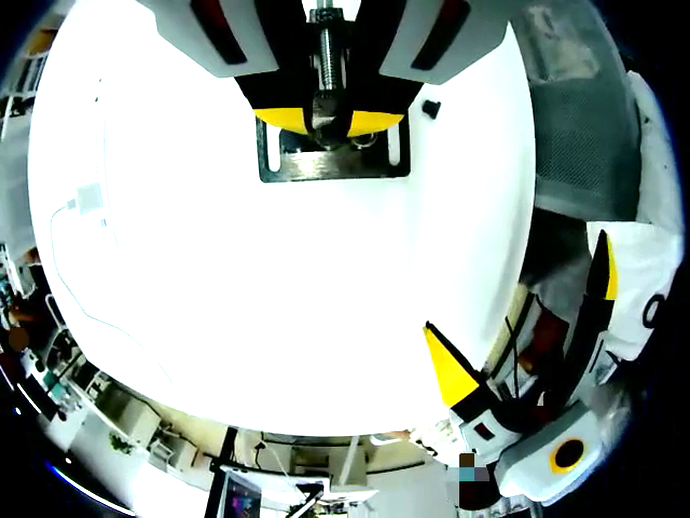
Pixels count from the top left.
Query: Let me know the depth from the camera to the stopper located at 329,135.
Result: I'd estimate 12.1 cm.
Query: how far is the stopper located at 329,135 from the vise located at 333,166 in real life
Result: Just about 3.6 cm.
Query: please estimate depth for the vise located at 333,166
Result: Maybe 15.5 cm.
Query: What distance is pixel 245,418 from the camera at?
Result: 34.5 cm from the camera.
